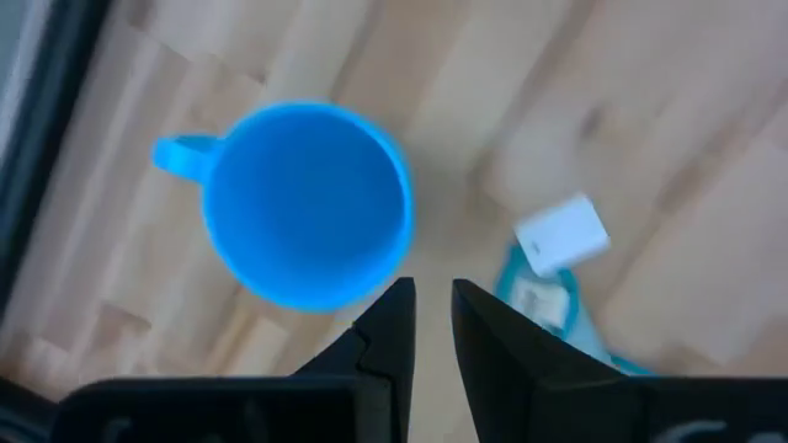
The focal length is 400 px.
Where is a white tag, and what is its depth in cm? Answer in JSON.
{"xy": [560, 234], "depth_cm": 26.8}
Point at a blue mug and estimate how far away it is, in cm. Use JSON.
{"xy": [308, 202], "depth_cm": 26.7}
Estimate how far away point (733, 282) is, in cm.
26.8
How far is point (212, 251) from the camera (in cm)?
29.2
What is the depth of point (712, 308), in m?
0.273
